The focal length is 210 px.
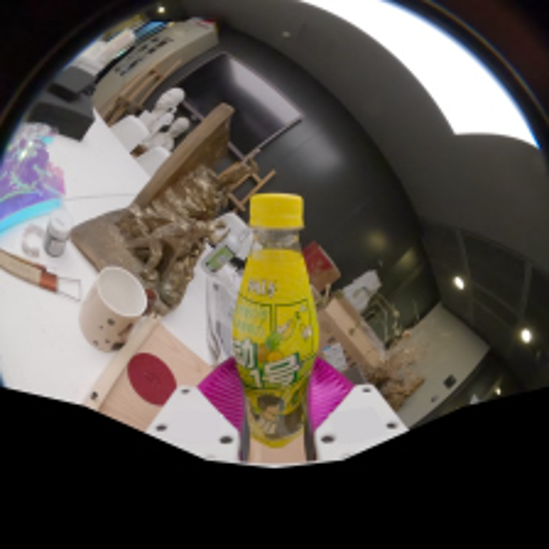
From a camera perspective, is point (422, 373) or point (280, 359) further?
point (422, 373)

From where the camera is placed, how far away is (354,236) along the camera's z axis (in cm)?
259.0

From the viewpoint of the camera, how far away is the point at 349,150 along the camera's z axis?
221.3cm

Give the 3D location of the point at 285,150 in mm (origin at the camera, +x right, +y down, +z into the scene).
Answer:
(120, -1397, 2149)

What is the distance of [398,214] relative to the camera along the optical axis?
8.423ft

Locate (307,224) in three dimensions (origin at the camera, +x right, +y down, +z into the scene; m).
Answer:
(0.385, -0.585, 2.467)

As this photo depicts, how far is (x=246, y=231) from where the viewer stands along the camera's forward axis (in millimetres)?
711

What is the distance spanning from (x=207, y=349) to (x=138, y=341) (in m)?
0.193

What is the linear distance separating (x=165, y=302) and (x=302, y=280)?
360 millimetres

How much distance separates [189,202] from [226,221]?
4.270 ft

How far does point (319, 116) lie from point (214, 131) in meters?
2.401

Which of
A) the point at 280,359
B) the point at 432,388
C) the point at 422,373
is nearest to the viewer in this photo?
the point at 280,359

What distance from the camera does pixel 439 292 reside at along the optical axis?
338.0 centimetres

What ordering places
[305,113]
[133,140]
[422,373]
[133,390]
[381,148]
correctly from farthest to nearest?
[422,373] → [381,148] → [305,113] → [133,140] → [133,390]

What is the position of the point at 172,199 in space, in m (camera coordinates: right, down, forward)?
(-0.240, -0.174, 0.442)

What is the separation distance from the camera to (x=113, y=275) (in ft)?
0.796

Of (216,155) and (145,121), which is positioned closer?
(216,155)

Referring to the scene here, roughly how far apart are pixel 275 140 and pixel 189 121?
1.050 metres

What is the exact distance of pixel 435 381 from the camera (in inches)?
99.47

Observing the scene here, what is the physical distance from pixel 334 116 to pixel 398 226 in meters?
1.736

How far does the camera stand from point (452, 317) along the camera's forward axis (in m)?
3.092

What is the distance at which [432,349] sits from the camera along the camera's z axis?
2993 millimetres

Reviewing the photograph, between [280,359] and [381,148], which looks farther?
[381,148]
